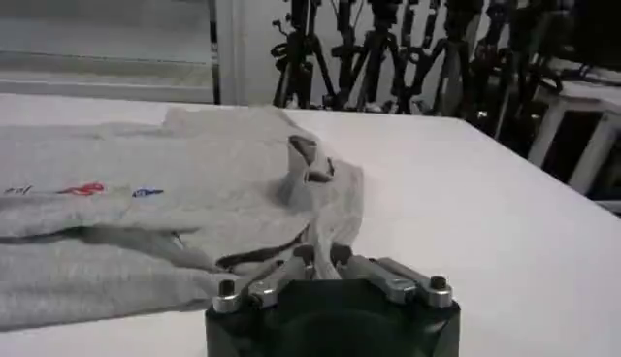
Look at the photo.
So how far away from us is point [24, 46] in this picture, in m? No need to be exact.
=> The depth is 1.10 m.
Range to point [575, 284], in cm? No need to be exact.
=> Looks like 23 cm.
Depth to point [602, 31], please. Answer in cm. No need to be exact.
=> 111 cm.
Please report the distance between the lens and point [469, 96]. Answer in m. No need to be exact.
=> It's about 1.09 m away.
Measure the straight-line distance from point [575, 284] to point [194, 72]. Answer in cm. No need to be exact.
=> They're about 113 cm apart.
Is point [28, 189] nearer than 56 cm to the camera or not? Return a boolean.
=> True
